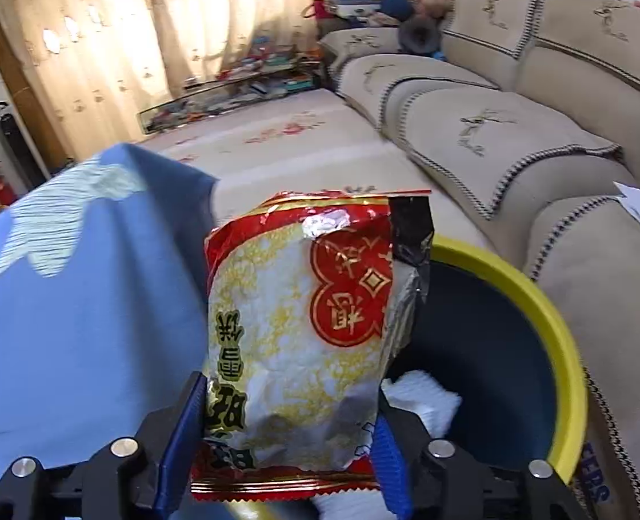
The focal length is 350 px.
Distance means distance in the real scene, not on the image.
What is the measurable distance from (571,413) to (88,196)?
0.431m

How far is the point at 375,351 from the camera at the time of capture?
9.4cm

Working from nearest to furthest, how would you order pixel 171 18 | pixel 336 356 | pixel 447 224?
pixel 336 356 < pixel 447 224 < pixel 171 18

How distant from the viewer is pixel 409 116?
1.159 meters

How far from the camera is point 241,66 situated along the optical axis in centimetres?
224.6

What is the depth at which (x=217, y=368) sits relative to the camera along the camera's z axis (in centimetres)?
10.2

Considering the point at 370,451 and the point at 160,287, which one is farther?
the point at 160,287

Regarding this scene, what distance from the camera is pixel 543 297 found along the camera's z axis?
207mm

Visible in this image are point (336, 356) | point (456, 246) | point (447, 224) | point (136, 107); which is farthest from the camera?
point (136, 107)

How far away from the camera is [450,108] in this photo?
996 millimetres

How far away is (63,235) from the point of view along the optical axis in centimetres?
26.4

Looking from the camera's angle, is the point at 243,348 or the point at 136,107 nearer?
the point at 243,348

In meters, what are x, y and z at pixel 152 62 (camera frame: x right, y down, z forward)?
(-1.225, -1.570, 2.168)

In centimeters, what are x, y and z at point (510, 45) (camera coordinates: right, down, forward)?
(87.6, -97.2, 118.4)

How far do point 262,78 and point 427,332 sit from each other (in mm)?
2362

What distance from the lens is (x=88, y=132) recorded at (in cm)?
224.6

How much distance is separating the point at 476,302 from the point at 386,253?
19.3 centimetres

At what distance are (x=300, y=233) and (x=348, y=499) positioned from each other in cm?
22.3

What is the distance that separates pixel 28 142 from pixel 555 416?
276.4 centimetres

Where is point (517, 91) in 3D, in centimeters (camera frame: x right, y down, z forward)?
(86.9, -74.1, 122.1)

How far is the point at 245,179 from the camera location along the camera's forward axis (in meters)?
1.398

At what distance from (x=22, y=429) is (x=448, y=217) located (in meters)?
1.091

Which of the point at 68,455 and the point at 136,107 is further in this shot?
the point at 136,107
